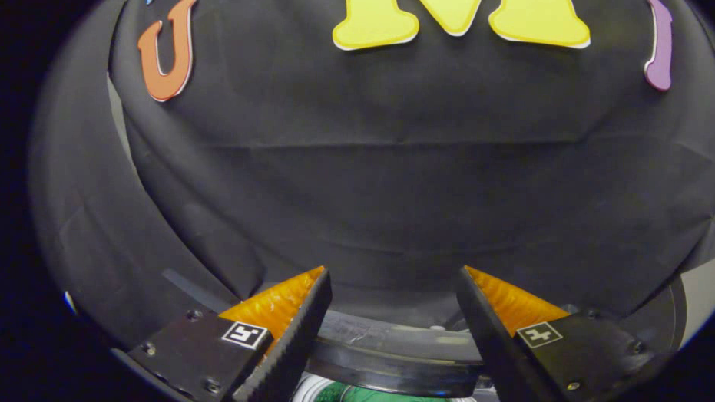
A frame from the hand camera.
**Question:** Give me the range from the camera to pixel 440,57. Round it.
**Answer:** Estimated at 25 cm.

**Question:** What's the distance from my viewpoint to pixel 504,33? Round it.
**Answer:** It's roughly 19 cm from the lens.

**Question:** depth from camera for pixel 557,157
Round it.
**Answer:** It's 28 cm away.

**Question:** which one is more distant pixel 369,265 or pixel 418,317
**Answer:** Pixel 418,317 is more distant.

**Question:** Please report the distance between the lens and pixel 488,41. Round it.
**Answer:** Its depth is about 21 cm.

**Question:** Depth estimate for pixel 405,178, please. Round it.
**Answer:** Around 39 cm.

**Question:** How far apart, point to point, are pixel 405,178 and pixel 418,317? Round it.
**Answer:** Close to 60 cm.

